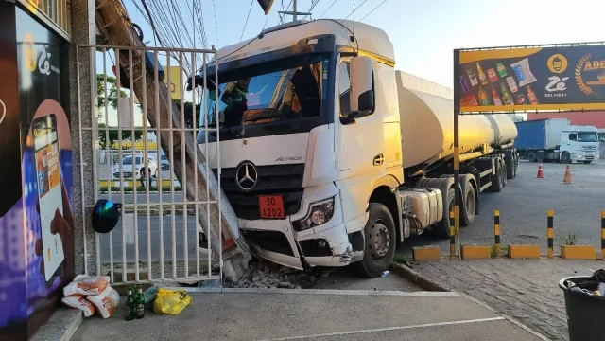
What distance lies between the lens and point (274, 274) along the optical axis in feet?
19.9

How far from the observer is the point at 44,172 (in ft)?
13.1

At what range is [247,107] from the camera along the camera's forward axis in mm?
5688

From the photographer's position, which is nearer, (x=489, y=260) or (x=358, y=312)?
(x=358, y=312)

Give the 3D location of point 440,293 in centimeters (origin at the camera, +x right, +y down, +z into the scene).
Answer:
(162, 143, 526)

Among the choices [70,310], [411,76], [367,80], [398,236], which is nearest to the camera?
[70,310]

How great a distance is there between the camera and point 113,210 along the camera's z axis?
15.6 ft

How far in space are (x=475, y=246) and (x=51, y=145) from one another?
6126 millimetres

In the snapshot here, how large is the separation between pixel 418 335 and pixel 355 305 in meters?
0.91

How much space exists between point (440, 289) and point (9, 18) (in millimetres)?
5120

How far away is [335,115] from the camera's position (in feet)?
17.3

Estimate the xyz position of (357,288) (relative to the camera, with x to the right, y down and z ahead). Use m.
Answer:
(0.72, 1.53, 5.86)

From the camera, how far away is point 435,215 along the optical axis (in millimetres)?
8602

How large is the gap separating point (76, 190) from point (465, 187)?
835cm

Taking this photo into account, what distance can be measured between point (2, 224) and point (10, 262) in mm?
301

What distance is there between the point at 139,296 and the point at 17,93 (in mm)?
2164

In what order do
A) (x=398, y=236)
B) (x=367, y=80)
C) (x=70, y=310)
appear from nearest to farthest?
(x=70, y=310), (x=367, y=80), (x=398, y=236)

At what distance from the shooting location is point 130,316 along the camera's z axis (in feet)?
14.4

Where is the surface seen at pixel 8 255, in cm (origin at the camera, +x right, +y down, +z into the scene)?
(-223, 64, 341)

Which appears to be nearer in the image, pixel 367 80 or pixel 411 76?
pixel 367 80

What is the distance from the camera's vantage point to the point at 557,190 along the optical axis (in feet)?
55.6

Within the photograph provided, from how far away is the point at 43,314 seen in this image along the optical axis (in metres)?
3.87

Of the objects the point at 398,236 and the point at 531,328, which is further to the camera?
the point at 398,236
